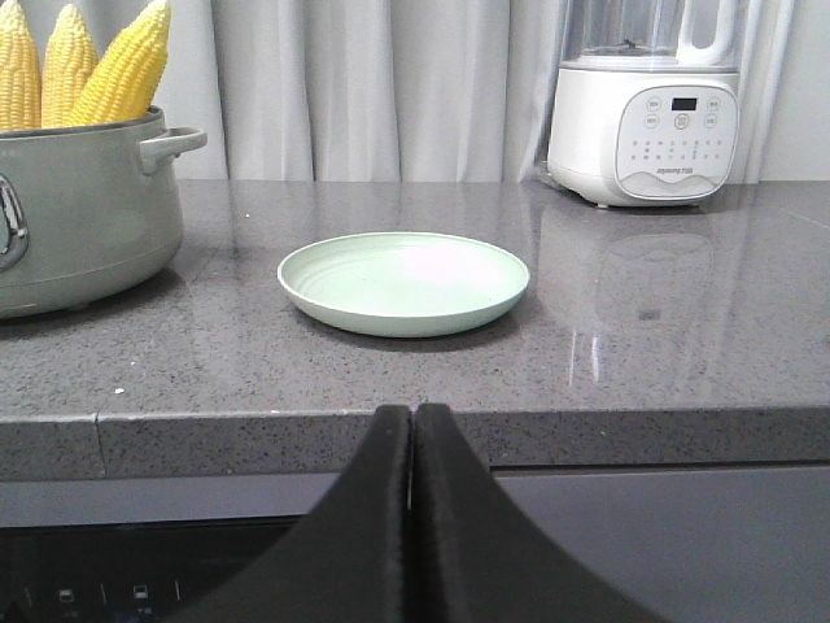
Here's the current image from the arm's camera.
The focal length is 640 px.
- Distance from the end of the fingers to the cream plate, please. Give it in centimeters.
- about 42.0cm
